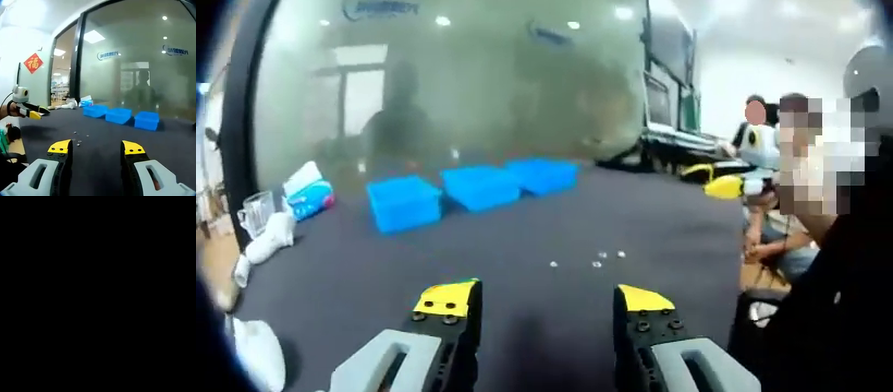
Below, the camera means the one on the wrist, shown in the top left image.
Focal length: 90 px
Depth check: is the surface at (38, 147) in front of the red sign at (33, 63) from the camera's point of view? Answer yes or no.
Yes
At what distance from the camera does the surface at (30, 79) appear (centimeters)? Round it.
Around 129 cm.
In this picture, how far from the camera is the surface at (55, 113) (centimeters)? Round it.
Depth: 57 cm.
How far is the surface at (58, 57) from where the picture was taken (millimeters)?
The surface at (58, 57) sits about 1472 mm away.
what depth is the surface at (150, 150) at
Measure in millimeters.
Approximately 185 mm.
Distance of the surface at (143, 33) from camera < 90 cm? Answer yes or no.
Yes
